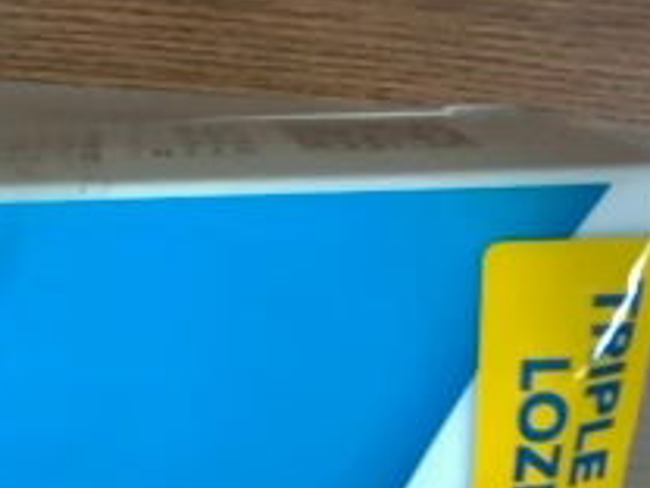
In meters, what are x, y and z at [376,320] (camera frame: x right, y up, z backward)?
(0.003, -0.004, -0.060)

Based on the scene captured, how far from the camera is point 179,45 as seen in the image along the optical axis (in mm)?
184

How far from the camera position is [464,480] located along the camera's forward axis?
0.209ft

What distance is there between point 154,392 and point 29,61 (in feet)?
0.446

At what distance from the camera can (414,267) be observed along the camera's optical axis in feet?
0.196

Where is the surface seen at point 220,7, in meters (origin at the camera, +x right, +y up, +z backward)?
(-0.019, 0.042, -0.184)

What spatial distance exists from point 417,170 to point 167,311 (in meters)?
0.016

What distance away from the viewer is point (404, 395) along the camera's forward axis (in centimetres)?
6.1

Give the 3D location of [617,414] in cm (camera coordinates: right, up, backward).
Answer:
(1.7, -1.0, -6.5)

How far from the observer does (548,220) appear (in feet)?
0.200

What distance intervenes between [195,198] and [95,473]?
1.7 centimetres

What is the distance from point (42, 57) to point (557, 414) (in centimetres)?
13.9

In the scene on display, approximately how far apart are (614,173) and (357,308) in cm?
1.5

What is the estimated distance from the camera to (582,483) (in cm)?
6.6

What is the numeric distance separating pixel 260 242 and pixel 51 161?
1.4 cm

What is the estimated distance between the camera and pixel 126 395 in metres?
0.057

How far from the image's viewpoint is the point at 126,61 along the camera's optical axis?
0.599 ft

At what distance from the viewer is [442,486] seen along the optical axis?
0.063 m
